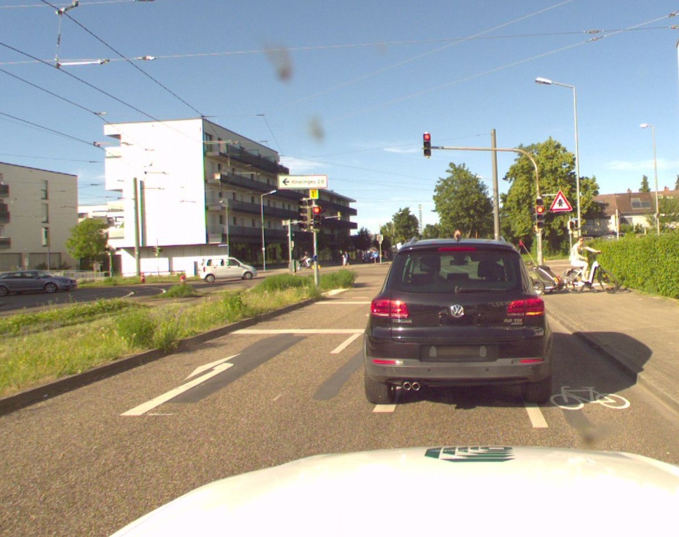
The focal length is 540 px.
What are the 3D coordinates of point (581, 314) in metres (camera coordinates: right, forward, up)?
(5.08, 10.46, -0.97)

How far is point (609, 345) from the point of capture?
7083 millimetres

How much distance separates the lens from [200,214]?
6139 cm

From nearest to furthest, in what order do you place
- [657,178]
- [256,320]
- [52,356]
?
[52,356]
[256,320]
[657,178]

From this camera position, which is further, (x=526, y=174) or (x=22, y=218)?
(x=22, y=218)

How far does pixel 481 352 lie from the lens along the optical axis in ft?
15.2

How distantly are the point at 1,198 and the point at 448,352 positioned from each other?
76.1 metres

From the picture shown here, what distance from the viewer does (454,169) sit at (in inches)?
2611

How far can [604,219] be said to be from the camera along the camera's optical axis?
211ft

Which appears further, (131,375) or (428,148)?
(428,148)

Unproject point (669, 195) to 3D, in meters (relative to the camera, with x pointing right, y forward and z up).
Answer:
(38.19, 54.94, 8.30)

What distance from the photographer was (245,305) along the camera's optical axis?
505 inches

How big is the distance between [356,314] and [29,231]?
70762 mm

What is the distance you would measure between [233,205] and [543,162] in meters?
37.2

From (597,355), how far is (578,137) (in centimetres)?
1755

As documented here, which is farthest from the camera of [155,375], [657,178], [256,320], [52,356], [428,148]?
[657,178]

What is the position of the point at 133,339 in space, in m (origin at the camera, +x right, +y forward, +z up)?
(-2.89, 8.95, -1.02)

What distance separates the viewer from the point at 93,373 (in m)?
7.50

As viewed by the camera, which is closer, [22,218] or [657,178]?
[657,178]

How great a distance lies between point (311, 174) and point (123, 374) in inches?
534

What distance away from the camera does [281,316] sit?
13.3 metres

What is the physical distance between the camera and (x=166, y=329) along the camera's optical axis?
32.2 feet

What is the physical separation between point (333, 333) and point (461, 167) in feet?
201
